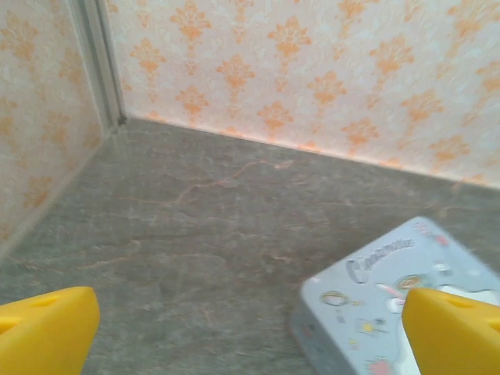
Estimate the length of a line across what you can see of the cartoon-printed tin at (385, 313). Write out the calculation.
True size ≈ 18.4 cm
Edges: (308, 358), (478, 260)
Size in the image = √((478 - 308)² + (358 - 260)²) = 196 px
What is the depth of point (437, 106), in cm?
44.8
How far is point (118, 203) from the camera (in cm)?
39.5
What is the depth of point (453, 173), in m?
0.513
